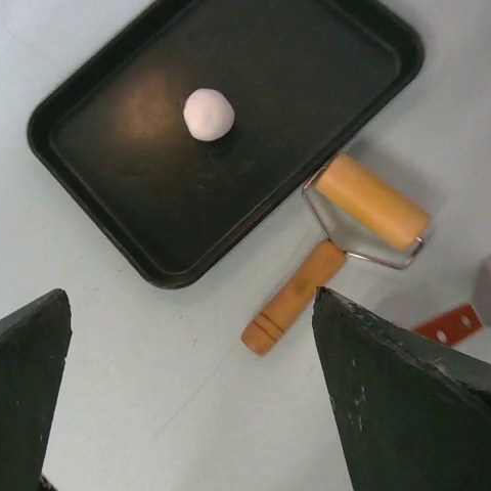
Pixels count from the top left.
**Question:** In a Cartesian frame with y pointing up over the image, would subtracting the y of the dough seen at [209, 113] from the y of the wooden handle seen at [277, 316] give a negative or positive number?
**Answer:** Negative

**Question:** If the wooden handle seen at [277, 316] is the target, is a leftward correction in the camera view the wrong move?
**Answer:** Yes

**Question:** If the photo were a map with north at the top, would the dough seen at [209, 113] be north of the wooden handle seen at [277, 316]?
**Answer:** Yes

